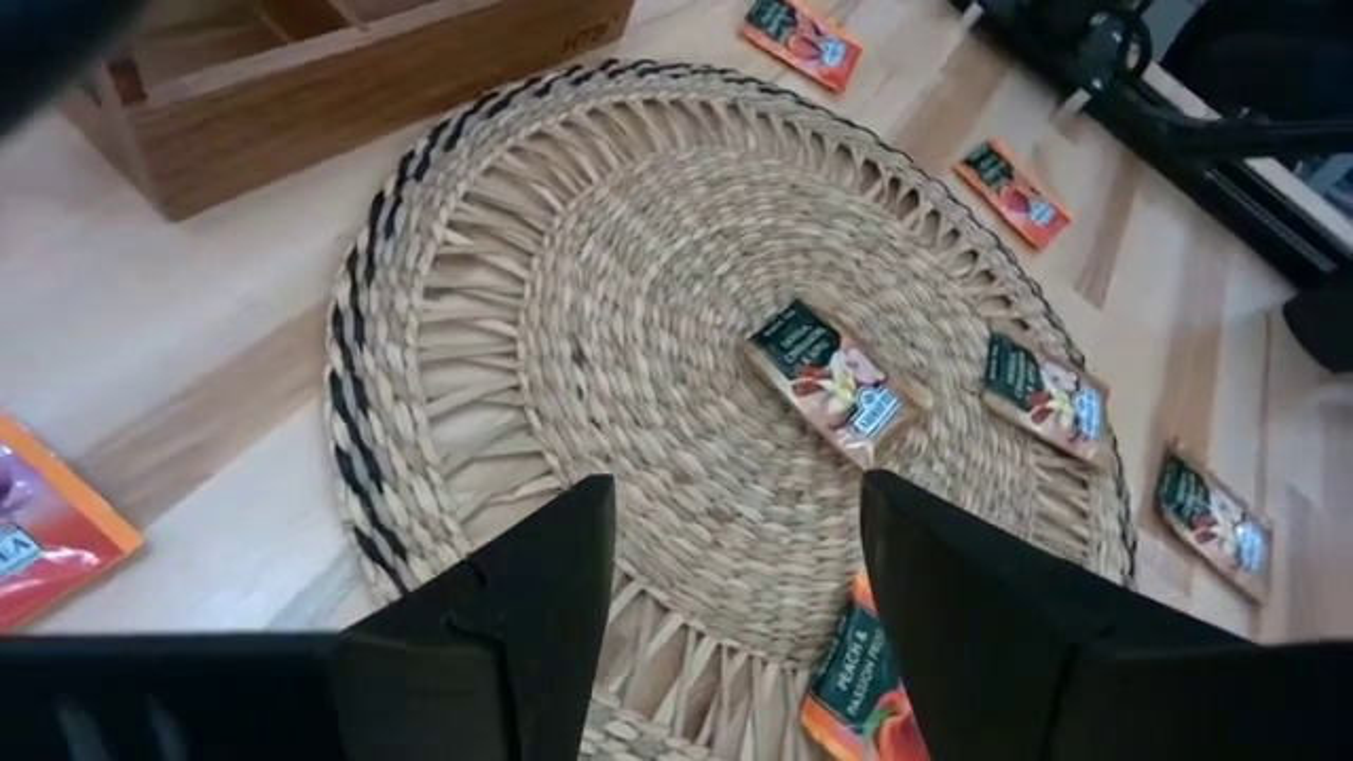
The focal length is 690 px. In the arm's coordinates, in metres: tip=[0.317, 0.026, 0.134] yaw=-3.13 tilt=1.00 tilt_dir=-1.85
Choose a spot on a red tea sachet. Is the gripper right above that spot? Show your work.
Red tea sachet: at (68, 537)
Where the gripper would land: (539, 668)
Offset right in the picture ~ -0.131 m
Offset up in the picture ~ 0.023 m
Picture right, in the arm's axes = (cos(yaw), sin(yaw)) = (cos(-3.13), sin(-3.13)) = (-1.000, -0.012)
Picture up, in the arm's axes = (-sin(yaw), cos(yaw)) = (0.012, -1.000)
Move = offset right * picture right + offset up * picture up = -0.131 * (-1.000, -0.012) + 0.023 * (0.012, -1.000) = (0.131, -0.021) m
Goal = tip + move = (0.317, 0.026) + (0.131, -0.021) = (0.448, 0.005) m
Length of the move = sqrt(0.131**2 + (-0.021)**2) = 0.133 m
Lined up (within 0.02 m)? 0.133 >= 0.02, so no
